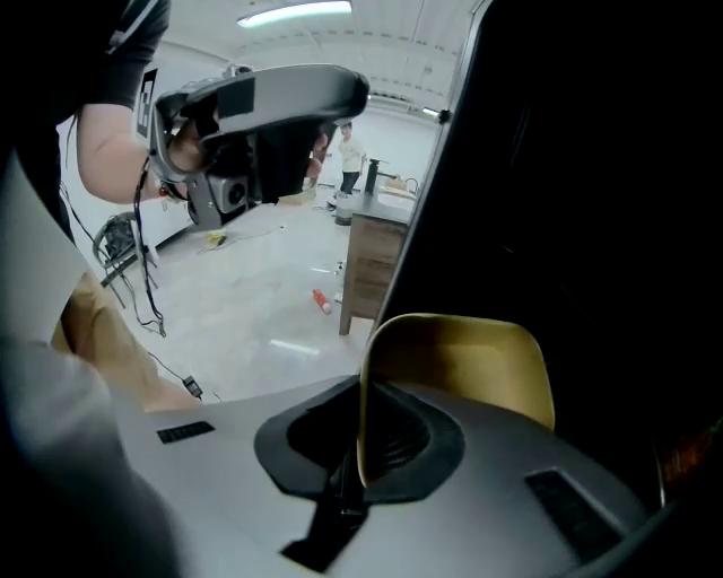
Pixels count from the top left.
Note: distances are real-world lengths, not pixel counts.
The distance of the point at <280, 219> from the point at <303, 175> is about three hundred one centimetres.
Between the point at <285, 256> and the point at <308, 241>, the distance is forty-six centimetres.
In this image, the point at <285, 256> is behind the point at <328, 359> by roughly seventy-seven centimetres.
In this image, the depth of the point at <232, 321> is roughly one hundred eight centimetres.
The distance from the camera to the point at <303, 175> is thirteen centimetres.
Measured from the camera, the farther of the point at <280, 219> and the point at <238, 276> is the point at <280, 219>.
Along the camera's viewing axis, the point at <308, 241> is two hundred fifteen centimetres out.
